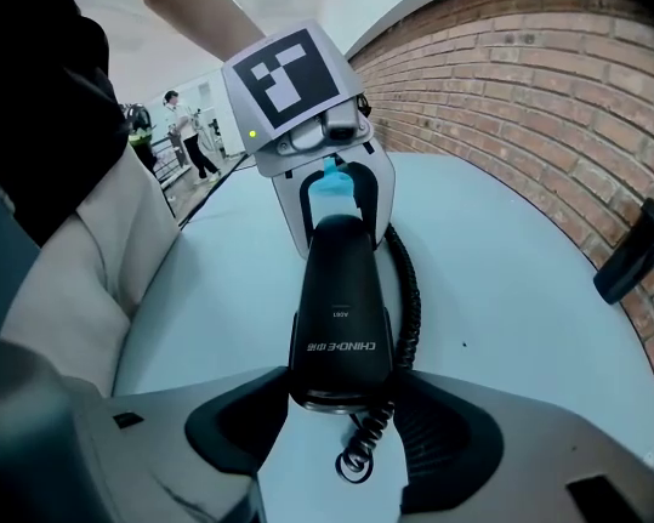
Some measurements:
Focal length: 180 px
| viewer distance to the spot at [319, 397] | 0.087m |
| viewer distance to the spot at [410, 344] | 0.127m |
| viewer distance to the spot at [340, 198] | 0.317m |
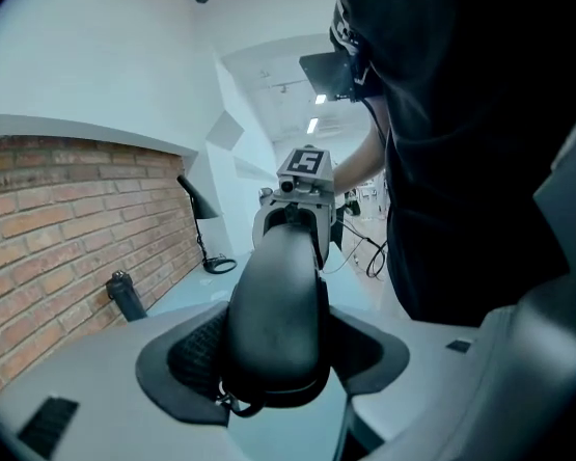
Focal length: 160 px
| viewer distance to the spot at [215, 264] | 0.789m |
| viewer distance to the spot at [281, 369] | 0.068m |
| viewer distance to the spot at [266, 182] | 3.619m |
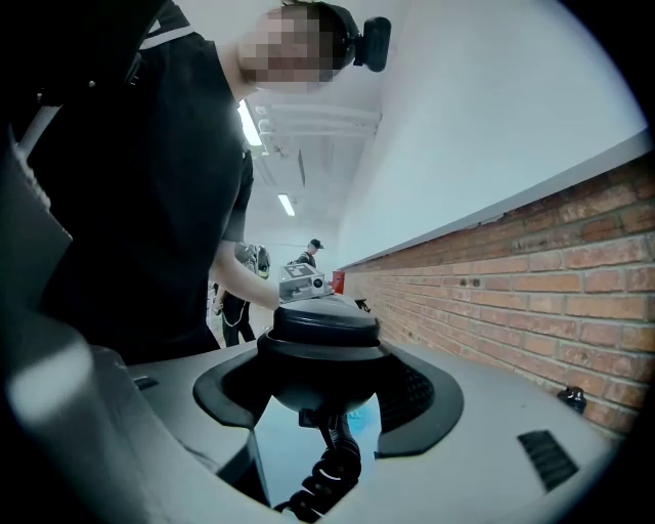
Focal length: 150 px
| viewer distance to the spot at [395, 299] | 1.200m |
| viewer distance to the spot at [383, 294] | 1.466m |
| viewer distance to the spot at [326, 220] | 4.708m |
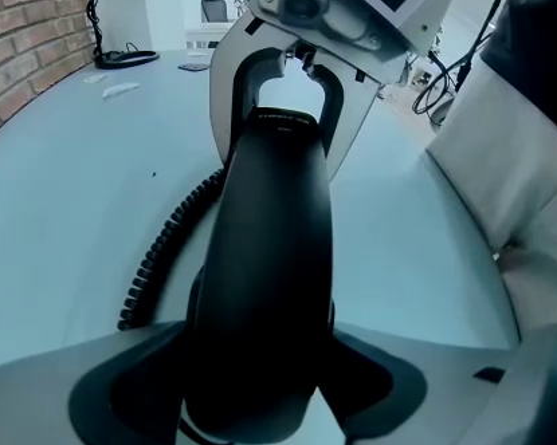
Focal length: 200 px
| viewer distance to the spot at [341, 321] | 0.117m |
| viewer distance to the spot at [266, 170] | 0.118m |
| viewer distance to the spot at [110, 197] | 0.132m |
